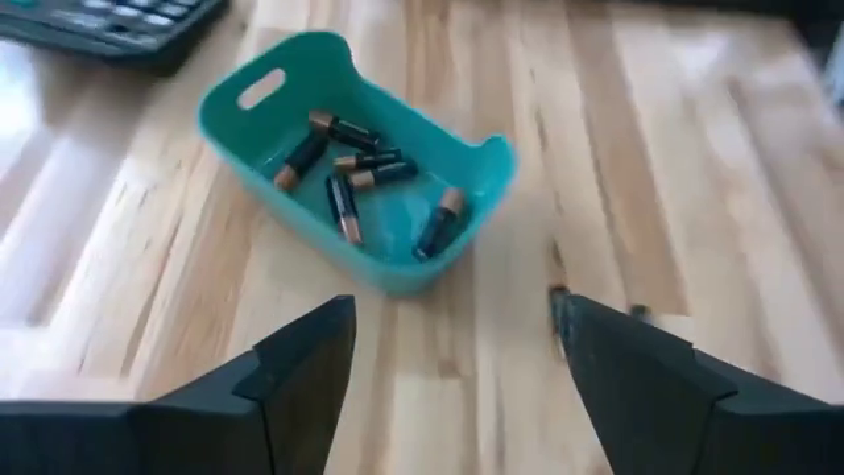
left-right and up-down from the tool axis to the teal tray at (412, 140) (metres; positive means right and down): -0.019, -0.024
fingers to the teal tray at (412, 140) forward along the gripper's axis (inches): 6.9
